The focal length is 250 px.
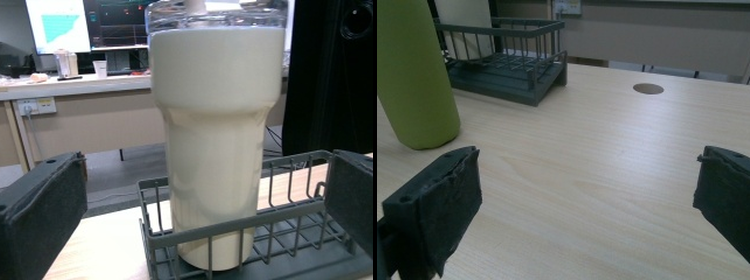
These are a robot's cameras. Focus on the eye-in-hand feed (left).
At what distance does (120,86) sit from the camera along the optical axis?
4.600 feet

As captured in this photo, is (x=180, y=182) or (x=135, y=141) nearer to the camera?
(x=180, y=182)

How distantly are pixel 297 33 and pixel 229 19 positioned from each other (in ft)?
4.51

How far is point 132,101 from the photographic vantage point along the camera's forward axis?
4.879 ft

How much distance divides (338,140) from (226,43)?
150.2cm

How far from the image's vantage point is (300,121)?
1.47 metres

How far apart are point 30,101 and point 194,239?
1.41 m

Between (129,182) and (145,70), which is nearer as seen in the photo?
(145,70)

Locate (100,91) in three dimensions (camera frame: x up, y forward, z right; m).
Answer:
(0.267, 1.393, -0.473)

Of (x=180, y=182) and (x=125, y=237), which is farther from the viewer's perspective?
(x=125, y=237)

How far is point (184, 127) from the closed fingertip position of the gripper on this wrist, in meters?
0.07

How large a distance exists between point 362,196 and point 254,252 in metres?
0.21

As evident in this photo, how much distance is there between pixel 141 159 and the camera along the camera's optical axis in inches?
90.31

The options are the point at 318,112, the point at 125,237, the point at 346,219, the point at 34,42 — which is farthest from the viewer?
the point at 34,42

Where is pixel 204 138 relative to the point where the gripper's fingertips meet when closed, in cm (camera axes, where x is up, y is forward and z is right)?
(0.9, 5.9, 0.3)

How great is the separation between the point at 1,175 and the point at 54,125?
3.457 feet

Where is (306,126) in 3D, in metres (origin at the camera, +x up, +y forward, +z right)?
(0.078, 1.474, 0.696)

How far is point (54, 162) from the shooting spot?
0.08 meters

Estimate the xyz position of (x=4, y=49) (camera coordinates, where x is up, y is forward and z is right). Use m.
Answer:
(1.422, 3.934, -2.871)

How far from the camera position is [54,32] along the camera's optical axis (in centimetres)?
380.8

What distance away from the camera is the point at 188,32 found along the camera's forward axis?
148 mm

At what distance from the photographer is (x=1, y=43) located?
3.89 meters

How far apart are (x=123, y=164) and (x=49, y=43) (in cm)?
284.1

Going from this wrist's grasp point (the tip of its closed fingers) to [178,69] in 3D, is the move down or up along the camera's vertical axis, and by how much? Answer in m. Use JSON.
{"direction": "up", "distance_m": 0.051}

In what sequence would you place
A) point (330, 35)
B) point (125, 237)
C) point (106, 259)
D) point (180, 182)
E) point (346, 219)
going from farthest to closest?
1. point (330, 35)
2. point (125, 237)
3. point (106, 259)
4. point (180, 182)
5. point (346, 219)

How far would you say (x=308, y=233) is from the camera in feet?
0.93

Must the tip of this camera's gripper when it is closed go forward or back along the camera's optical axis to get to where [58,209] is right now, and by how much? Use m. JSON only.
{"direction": "back", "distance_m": 0.039}
